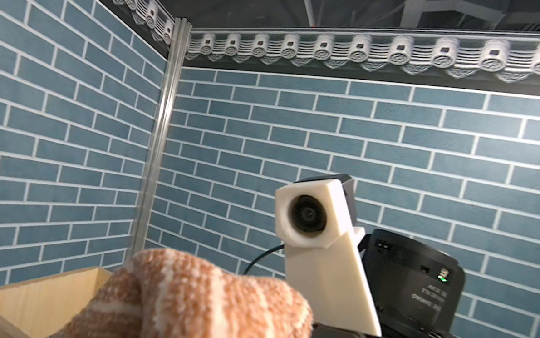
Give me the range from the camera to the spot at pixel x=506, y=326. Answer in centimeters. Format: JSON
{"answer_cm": 66.9}
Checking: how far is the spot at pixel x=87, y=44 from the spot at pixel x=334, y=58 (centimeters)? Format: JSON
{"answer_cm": 55.4}
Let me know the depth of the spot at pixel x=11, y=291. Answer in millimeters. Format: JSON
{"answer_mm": 310}
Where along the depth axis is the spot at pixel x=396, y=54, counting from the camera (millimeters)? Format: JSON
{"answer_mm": 732}
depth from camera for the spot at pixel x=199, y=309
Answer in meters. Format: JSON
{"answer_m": 0.065}
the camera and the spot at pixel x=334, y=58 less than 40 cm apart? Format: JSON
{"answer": false}
